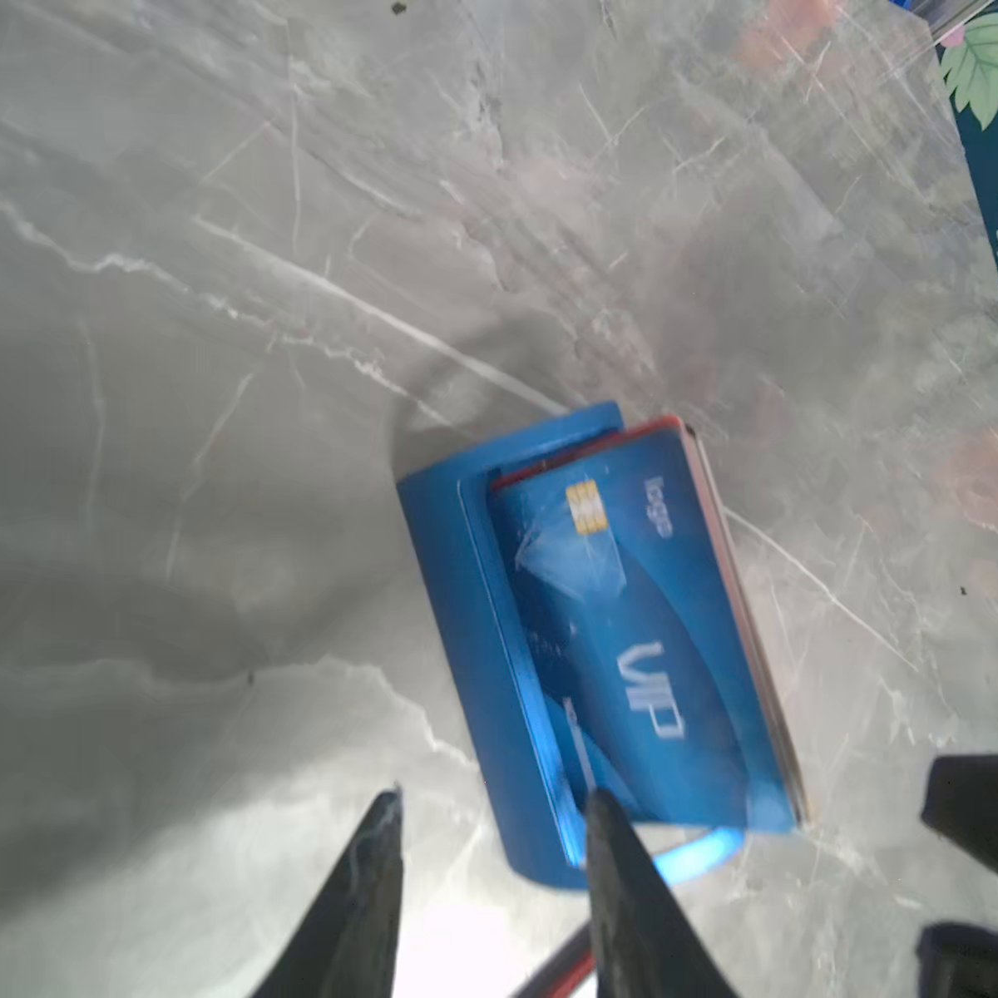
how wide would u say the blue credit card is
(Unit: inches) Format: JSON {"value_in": 2.1}
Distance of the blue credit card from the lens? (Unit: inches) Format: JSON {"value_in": 5.0}
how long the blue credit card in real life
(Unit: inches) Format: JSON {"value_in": 3.3}
